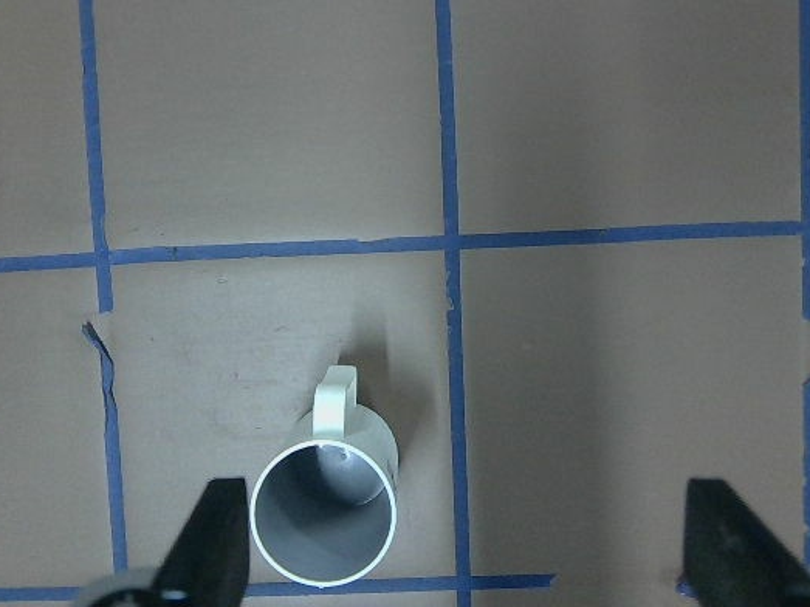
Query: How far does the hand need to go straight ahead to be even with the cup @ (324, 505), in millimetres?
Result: Roughly 306 millimetres.
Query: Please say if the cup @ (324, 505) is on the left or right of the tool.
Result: Left.
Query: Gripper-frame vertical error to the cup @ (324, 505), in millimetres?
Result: Down by 158 millimetres.
